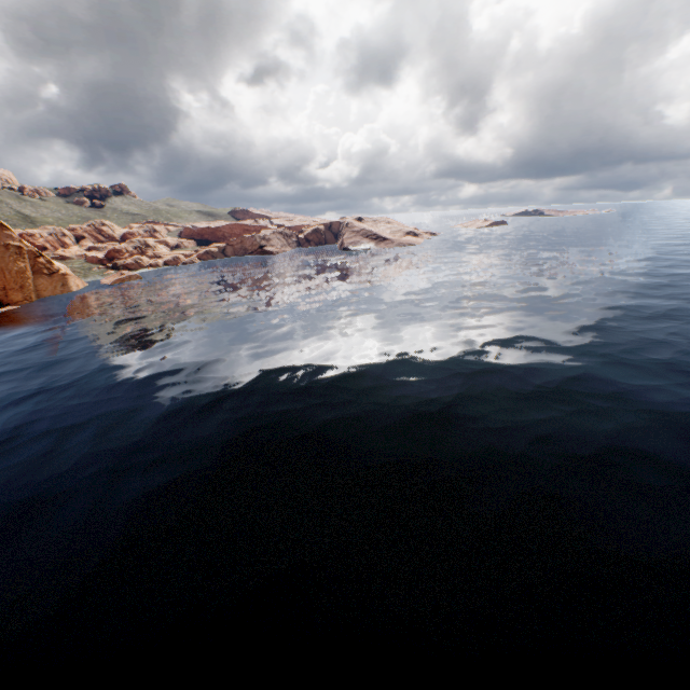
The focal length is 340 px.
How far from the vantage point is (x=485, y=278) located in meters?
69.6

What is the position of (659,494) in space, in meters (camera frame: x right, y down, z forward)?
(16.98, 8.07, 18.64)

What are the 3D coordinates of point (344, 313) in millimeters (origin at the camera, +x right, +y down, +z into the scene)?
(-84, -4944, 53625)

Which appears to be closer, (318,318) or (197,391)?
(197,391)

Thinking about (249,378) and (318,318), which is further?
(318,318)

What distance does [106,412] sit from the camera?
30.5 metres

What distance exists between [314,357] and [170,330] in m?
26.1

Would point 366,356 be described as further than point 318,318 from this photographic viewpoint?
No

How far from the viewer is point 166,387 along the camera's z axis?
112 ft

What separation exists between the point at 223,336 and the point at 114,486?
27260 millimetres

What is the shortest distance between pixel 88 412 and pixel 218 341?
57.1ft

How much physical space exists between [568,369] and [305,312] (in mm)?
36705

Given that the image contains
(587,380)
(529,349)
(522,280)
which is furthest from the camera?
(522,280)

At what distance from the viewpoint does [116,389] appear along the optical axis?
3441cm

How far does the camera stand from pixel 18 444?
26.8m

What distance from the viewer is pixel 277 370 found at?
118 feet

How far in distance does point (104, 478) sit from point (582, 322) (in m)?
51.1

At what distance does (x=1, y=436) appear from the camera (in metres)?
28.0

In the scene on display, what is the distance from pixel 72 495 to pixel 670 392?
1716 inches

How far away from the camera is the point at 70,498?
21156 millimetres

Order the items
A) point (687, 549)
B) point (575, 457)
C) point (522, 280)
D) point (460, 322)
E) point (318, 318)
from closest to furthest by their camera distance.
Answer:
point (687, 549) → point (575, 457) → point (460, 322) → point (318, 318) → point (522, 280)

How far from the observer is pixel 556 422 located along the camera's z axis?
25.0 meters

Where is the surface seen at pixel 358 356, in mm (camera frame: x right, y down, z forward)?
(1490, 1252, 38156)
